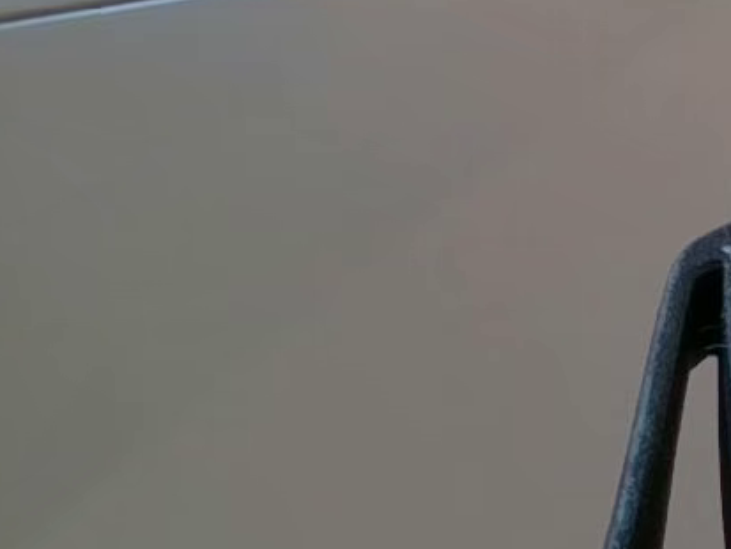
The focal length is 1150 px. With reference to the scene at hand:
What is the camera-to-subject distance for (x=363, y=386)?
0.989 feet

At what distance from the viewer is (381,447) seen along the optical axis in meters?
0.292

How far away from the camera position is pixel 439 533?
0.914 feet

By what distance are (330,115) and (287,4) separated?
0.046 metres

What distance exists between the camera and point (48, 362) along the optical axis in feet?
1.034

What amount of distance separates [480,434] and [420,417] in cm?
1.6

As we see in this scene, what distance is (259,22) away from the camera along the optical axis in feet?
1.215

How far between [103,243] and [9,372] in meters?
0.042

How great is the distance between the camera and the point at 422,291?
12.38 inches

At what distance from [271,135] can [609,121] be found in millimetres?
97

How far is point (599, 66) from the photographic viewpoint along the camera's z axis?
350mm

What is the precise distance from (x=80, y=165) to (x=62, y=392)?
0.069 meters

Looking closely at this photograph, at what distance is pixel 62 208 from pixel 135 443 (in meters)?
0.075

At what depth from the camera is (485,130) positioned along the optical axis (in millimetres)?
341

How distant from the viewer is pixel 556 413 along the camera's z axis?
0.291 meters

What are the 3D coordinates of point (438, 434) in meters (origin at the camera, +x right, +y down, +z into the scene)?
(0.019, 0.040, 0.292)

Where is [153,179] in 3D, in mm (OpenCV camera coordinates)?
(-56, -26, 342)

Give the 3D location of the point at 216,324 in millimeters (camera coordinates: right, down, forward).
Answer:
(-36, 13, 316)
